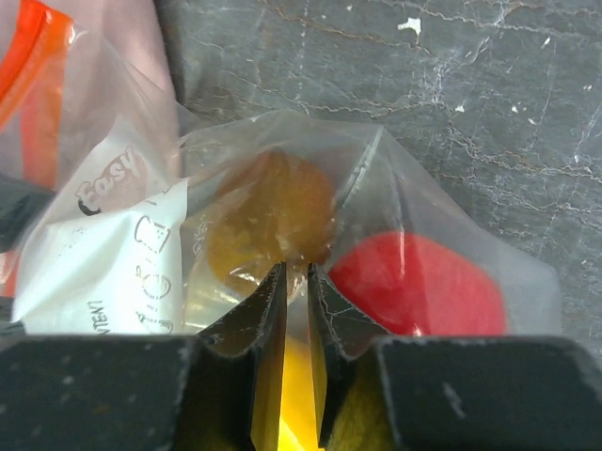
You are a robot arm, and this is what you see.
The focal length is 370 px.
need distance the spot at (563,303) to the spot at (348,113)
A) 1.36 m
B) 0.66 m
C) 0.16 m
D) 0.32 m
Answer:
C
The spot at (440,46) and the spot at (60,256): distance?
A) 0.11 m
B) 0.06 m
C) 0.04 m
D) 0.18 m
Answer:
D
depth of the spot at (348,113)
A) 0.36 m
B) 0.18 m
Answer:
B
How far from the spot at (497,122) is the spot at (274,132)?
A) 0.20 m
B) 0.11 m
Answer:
B
The spot at (60,256) or the spot at (174,45), which one's closer?
A) the spot at (60,256)
B) the spot at (174,45)
Answer:
A
